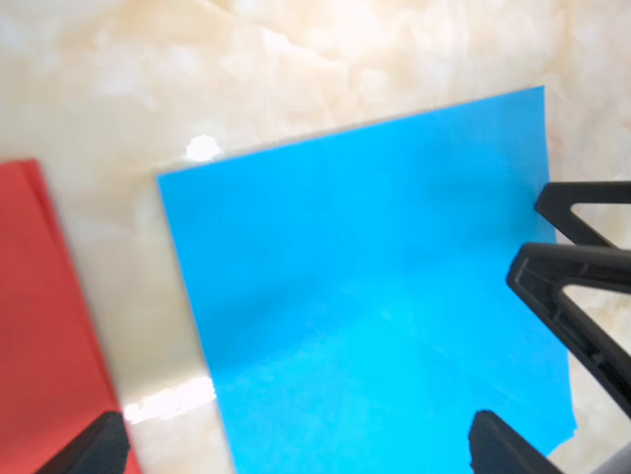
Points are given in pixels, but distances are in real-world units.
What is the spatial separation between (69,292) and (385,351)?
12.5 centimetres

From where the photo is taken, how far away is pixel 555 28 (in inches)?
7.63

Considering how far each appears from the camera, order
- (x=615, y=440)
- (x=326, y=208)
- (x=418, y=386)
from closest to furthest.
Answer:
1. (x=326, y=208)
2. (x=418, y=386)
3. (x=615, y=440)

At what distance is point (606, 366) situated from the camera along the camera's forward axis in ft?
0.361

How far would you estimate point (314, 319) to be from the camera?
5.85 inches

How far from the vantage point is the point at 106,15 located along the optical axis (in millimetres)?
107

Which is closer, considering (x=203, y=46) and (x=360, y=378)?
(x=203, y=46)

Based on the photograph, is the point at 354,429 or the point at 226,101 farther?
the point at 354,429

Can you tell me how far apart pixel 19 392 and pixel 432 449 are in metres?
0.175

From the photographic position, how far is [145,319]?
0.121m

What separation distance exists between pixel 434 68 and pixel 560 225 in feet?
0.337

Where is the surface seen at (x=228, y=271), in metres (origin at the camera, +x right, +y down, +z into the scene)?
(-0.032, 0.012, 0.131)

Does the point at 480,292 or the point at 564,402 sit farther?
the point at 564,402

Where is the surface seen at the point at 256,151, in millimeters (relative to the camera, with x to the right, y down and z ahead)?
(-22, -29, 132)

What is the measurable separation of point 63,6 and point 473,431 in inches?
6.32

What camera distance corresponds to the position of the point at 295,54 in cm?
13.4

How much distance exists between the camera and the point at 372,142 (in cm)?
15.2

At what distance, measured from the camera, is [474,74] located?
0.173 metres

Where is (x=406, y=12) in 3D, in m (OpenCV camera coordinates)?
(0.038, -0.089, 0.153)

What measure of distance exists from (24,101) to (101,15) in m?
0.033

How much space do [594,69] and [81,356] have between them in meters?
0.282

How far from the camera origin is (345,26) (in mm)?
142

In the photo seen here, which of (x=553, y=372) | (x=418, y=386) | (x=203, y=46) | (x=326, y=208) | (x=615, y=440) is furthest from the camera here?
(x=615, y=440)
